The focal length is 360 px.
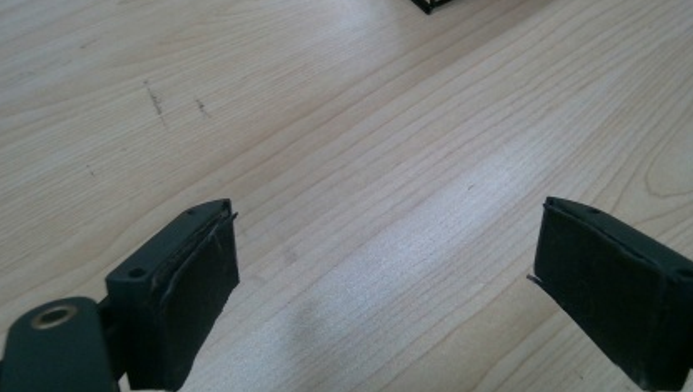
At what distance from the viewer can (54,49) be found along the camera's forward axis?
8.85 inches

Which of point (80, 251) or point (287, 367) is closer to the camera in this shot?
point (287, 367)

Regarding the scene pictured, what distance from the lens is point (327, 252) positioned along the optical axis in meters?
0.155

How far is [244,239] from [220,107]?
78 millimetres

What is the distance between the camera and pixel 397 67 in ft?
0.652

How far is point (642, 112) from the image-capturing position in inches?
6.92

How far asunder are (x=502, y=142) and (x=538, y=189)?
1.11 inches

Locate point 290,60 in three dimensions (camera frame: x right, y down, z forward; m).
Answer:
(-0.032, -0.077, 0.207)

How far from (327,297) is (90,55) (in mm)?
208

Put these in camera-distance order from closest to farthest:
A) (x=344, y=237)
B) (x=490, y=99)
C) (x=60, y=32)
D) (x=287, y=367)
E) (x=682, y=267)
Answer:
(x=682, y=267) < (x=287, y=367) < (x=344, y=237) < (x=490, y=99) < (x=60, y=32)

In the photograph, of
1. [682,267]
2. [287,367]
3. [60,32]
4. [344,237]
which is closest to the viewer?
[682,267]

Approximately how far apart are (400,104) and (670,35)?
15.5cm

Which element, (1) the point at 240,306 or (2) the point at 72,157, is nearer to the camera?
(1) the point at 240,306

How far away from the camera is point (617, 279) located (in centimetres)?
7.1

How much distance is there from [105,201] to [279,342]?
0.363 feet

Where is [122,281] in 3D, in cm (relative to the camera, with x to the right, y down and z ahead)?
(-3.8, 1.4, 6.1)

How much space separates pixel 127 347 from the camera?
0.212ft

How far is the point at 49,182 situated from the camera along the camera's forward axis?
0.594 feet

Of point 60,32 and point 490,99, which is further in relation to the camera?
point 60,32

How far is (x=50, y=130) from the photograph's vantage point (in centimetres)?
19.6

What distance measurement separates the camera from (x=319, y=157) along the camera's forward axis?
0.177m

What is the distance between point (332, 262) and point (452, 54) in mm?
134

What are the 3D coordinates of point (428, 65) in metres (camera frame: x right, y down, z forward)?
(0.045, -0.072, 0.198)
